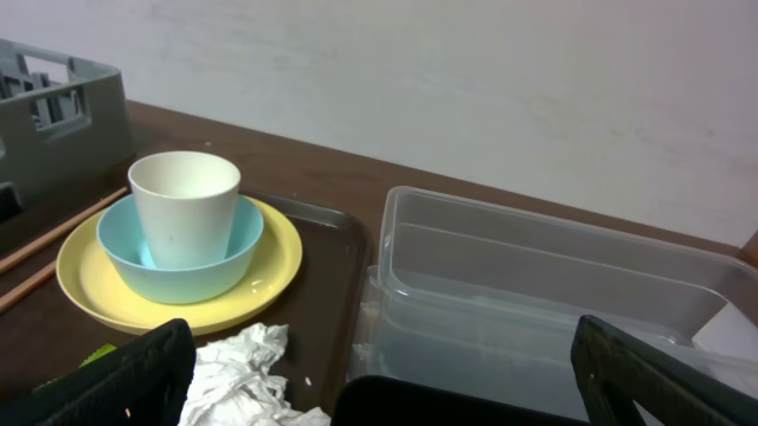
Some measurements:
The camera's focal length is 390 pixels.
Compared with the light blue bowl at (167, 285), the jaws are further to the right in the image.
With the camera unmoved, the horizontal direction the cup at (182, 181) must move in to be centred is right.
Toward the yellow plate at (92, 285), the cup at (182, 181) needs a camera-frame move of 6cm left, 8cm down and 2cm back.
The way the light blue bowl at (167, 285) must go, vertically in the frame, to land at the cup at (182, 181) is up.
